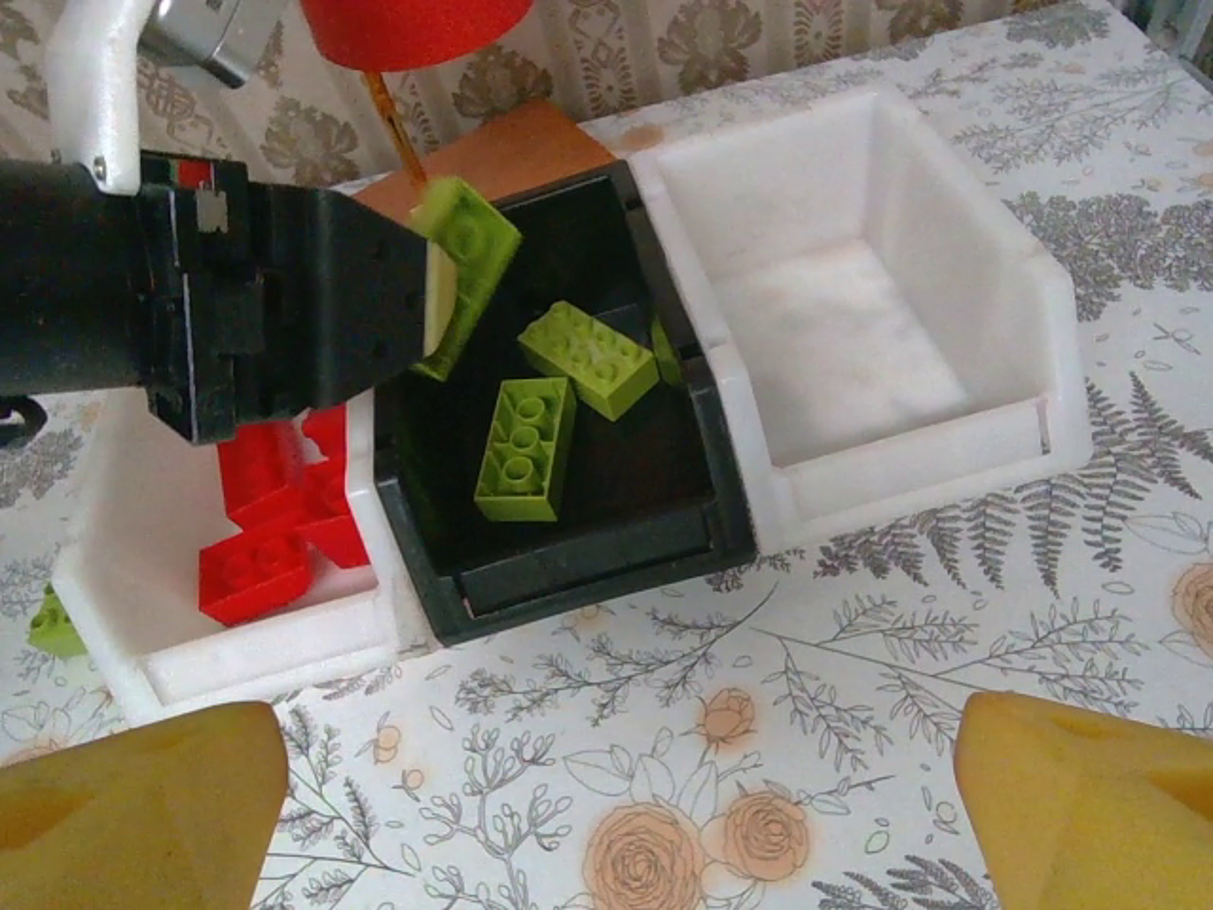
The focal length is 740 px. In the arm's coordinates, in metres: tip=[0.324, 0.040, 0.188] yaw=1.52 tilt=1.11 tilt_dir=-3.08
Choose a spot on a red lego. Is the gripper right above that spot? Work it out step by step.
Red lego: pixel (258, 569)
Going straight down, the gripper lands at: (742, 901)
Gap right in the picture ≈ -0.189 m
Gap up in the picture ≈ 0.128 m
Picture right, in the arm's axes = (cos(yaw), sin(yaw)) = (cos(1.52), sin(1.52)) = (0.051, 0.999)
Picture up, in the arm's axes = (-sin(yaw), cos(yaw)) = (-0.999, 0.051)
Move = gap right × picture right + gap up × picture up = -0.189 × (0.051, 0.999) + 0.128 × (-0.999, 0.051) = (-0.138, -0.182) m
Goal = tip + move = (0.324, 0.040) + (-0.138, -0.182) = (0.186, -0.142) m
Length of the move = √((-0.138)² + (-0.182)²) = 0.228 m
Lined up (within 0.02 m)? 0.228 ≥ 0.02, so no
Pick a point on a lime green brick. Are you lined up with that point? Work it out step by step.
Lime green brick: pixel (452, 217)
Going straight down, the gripper lands at: (742, 901)
Gap right in the picture ≈ -0.068 m
Gap up in the picture ≈ 0.200 m
Picture right, in the arm's axes = (cos(yaw), sin(yaw)) = (cos(1.52), sin(1.52)) = (0.051, 0.999)
Picture up, in the arm's axes = (-sin(yaw), cos(yaw)) = (-0.999, 0.051)
Move = gap right × picture right + gap up × picture up = -0.068 × (0.051, 0.999) + 0.200 × (-0.999, 0.051) = (-0.203, -0.058) m
Goal = tip + move = (0.324, 0.040) + (-0.203, -0.058) = (0.121, -0.018) m
Length of the move = √((-0.203)² + (-0.058)²) = 0.211 m
Lined up (within 0.02 m)? 0.211 ≥ 0.02, so no
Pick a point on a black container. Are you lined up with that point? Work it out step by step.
Black container: pixel (654, 512)
Going straight down, the gripper lands at: (742, 901)
Gap right in the picture ≈ -0.014 m
Gap up in the picture ≈ 0.115 m
Picture right, in the arm's axes = (cos(yaw), sin(yaw)) = (cos(1.52), sin(1.52)) = (0.051, 0.999)
Picture up, in the arm's axes = (-sin(yaw), cos(yaw)) = (-0.999, 0.051)
Move = gap right × picture right + gap up × picture up = -0.014 × (0.051, 0.999) + 0.115 × (-0.999, 0.051) = (-0.116, -0.008) m
Goal = tip + move = (0.324, 0.040) + (-0.116, -0.008) = (0.208, 0.032) m
Length of the move = √((-0.116)² + (-0.008)²) = 0.116 m
Lined up (within 0.02 m)? 0.116 ≥ 0.02, so no
